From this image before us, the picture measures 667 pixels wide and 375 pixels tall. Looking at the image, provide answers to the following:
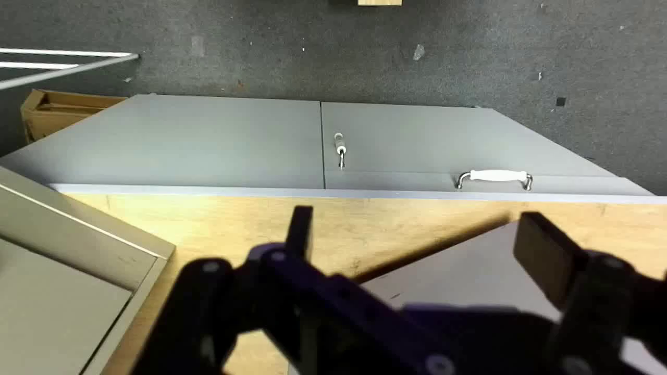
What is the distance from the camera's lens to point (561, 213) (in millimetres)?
698

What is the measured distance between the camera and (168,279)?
69.6cm

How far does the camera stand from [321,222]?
2.177 ft

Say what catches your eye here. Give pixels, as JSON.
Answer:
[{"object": "white handle", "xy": [497, 175]}]

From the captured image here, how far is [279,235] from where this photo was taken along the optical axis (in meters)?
0.67
